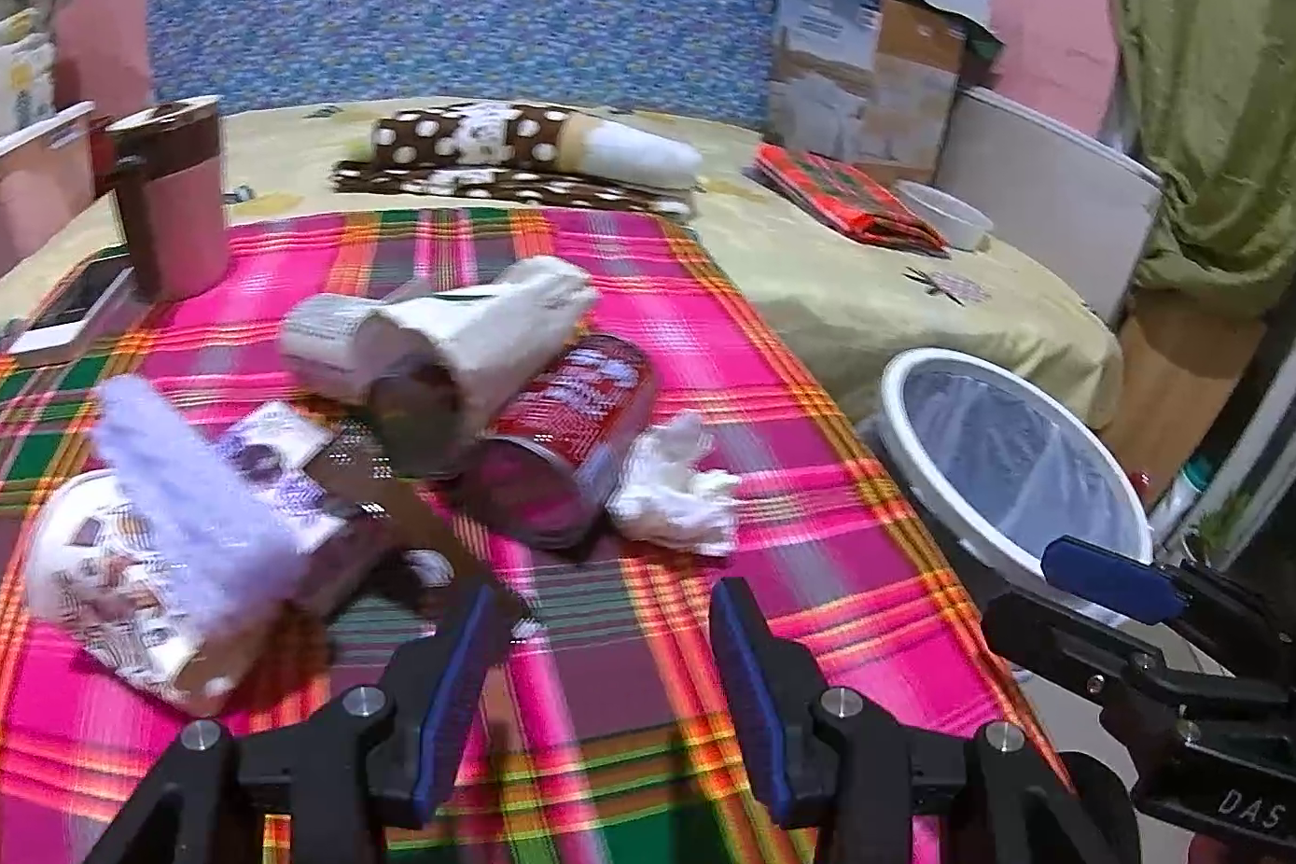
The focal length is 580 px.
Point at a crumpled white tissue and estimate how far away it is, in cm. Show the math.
Location: (678, 492)
Opposite edges: (625, 472), (734, 490)
Span in the image = sqrt((734 - 625)^2 + (490 - 472)^2) = 110 px
Physical span ≈ 4.1 cm
Distance = focal length * physical span / span in the image = 580 * 4.1 / 110 = 21.6 cm
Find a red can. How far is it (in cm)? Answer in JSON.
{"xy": [571, 436], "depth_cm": 19.2}
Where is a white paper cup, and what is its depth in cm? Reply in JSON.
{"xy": [468, 352], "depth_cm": 18.1}
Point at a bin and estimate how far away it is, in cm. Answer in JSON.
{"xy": [1019, 473], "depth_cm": 39.8}
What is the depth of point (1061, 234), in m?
0.863
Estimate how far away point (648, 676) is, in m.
0.178
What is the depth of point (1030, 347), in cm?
70.2
